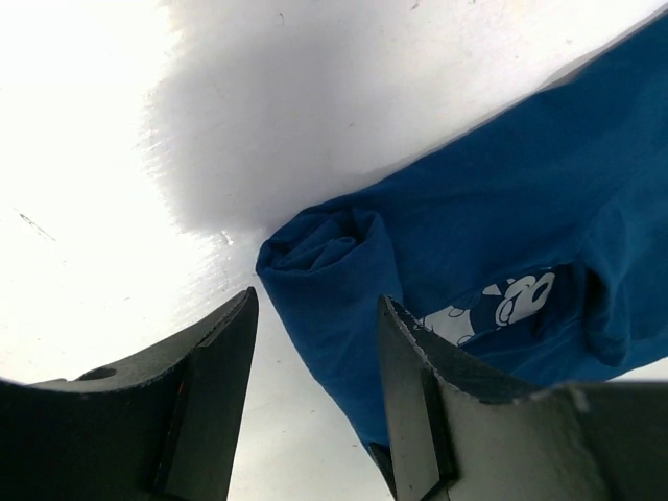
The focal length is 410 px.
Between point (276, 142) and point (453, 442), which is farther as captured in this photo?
point (276, 142)

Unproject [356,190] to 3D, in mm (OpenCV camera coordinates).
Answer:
(10, -27, 177)

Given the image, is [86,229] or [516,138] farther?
[516,138]

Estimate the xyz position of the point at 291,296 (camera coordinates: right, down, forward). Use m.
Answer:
(-0.016, 0.018, 0.166)

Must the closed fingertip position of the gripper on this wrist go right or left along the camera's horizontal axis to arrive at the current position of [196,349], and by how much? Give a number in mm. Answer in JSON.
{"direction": "left", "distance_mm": 24}

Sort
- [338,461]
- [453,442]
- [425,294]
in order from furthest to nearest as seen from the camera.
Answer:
[338,461], [425,294], [453,442]

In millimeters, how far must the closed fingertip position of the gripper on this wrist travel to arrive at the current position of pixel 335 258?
25

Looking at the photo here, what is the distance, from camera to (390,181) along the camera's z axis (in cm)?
17.6

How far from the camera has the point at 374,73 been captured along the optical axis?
155 millimetres

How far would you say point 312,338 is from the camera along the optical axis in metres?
0.176

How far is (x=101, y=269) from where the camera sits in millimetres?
165

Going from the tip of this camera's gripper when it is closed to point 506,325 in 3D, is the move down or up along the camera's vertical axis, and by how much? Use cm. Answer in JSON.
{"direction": "down", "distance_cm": 2.5}

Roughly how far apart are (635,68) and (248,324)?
0.625 ft

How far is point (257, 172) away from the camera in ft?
0.530

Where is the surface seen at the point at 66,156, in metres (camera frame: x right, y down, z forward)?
(-0.093, -0.034, 0.141)

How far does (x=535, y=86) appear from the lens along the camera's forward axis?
0.174 metres

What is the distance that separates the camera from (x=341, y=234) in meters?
0.176

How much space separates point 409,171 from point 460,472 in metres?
0.135

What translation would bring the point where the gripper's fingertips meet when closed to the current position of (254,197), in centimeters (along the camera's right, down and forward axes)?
(-2.6, -4.0, 1.7)

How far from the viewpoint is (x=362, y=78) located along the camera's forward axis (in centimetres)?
15.4

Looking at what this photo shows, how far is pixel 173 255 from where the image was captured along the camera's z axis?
0.557 feet

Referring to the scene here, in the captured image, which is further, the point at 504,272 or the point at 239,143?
the point at 504,272

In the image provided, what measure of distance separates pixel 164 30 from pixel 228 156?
4.5cm

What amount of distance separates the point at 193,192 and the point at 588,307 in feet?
0.716

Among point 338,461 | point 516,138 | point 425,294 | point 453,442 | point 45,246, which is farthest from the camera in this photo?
point 338,461

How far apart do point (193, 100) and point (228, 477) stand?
0.122 meters

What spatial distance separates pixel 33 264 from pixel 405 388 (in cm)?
14.9
